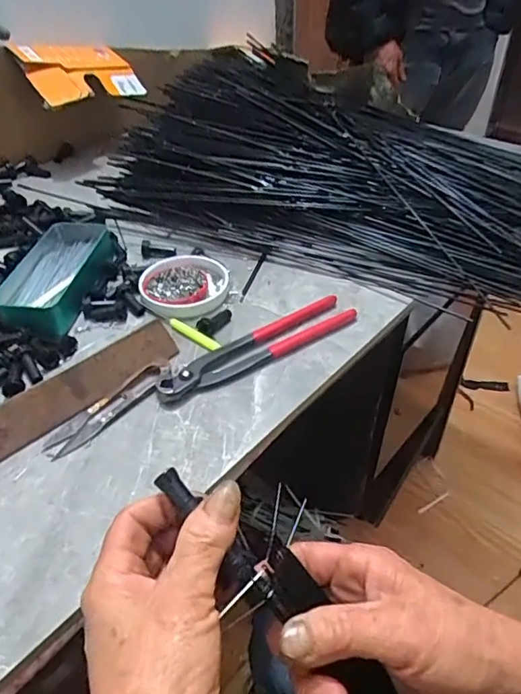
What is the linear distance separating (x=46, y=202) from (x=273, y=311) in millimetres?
370

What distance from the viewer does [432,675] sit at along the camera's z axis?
23.6cm

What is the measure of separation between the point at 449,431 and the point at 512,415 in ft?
0.698

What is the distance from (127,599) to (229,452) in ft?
0.569

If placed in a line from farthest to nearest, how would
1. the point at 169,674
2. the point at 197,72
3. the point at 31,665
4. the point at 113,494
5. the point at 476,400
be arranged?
the point at 476,400 → the point at 197,72 → the point at 113,494 → the point at 31,665 → the point at 169,674

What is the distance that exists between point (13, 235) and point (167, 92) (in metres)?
0.332

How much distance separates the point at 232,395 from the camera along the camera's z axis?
439 millimetres

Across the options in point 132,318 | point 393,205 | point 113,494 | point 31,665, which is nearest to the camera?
point 31,665

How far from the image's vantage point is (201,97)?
0.762m

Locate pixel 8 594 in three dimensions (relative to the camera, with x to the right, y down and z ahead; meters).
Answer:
(-0.153, 0.150, 0.320)

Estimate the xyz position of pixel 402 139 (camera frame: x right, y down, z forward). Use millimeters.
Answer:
(179, -263, 670)

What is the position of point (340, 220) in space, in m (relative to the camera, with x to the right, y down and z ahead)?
(0.094, -0.147, 0.617)

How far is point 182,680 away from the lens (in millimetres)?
200

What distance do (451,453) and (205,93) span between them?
1.012m

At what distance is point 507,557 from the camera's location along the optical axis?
45.38 inches

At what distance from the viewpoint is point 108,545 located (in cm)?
25.7

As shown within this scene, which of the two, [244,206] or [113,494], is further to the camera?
[244,206]

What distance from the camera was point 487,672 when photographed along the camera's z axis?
23.8 centimetres

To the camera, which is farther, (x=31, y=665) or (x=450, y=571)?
(x=450, y=571)

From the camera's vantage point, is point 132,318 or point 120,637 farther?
point 132,318

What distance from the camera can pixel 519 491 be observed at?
4.168 feet

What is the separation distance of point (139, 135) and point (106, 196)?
0.355 feet

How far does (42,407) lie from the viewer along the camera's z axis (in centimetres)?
41.6
